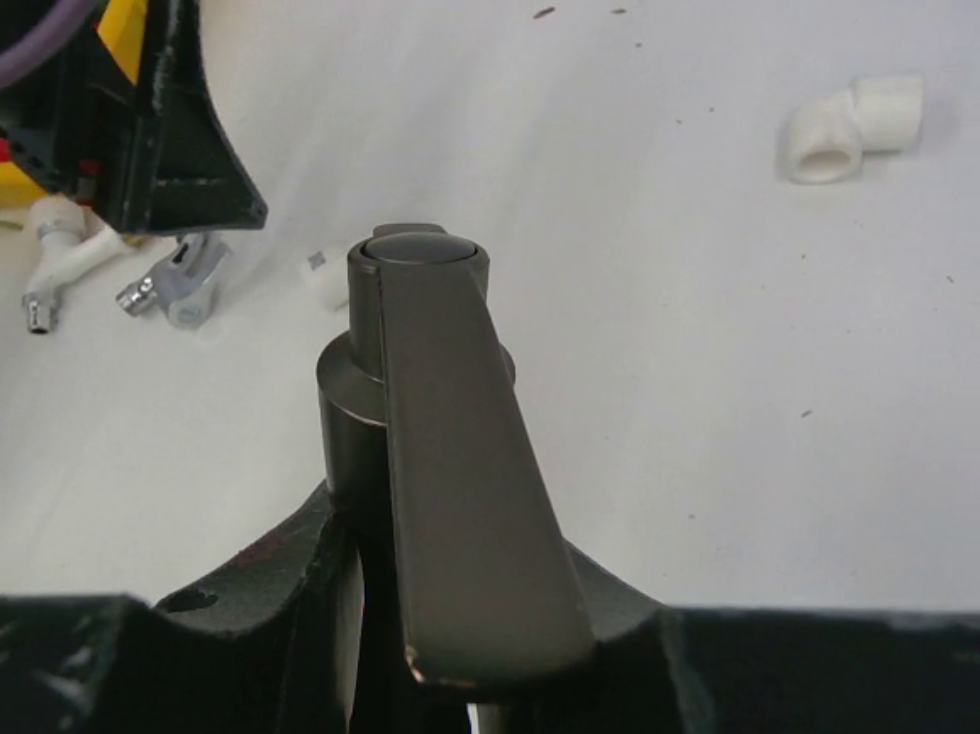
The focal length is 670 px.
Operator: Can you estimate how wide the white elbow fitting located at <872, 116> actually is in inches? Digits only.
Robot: 1.3
